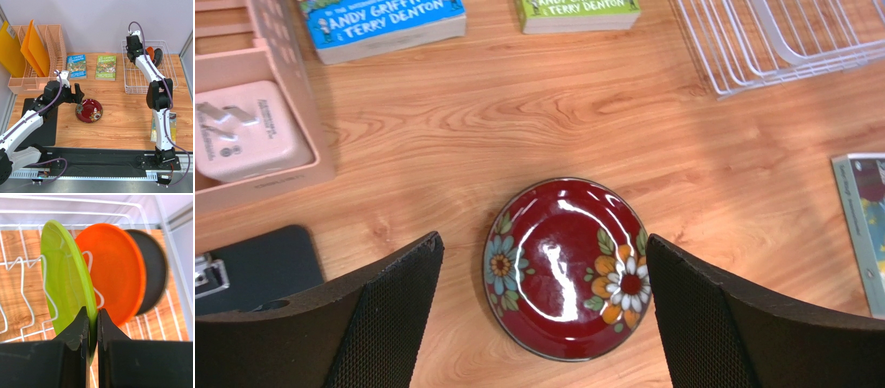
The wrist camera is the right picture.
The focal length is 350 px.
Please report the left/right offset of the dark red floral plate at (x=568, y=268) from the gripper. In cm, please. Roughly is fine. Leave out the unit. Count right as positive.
+2
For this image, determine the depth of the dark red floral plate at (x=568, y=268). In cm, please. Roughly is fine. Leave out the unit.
32
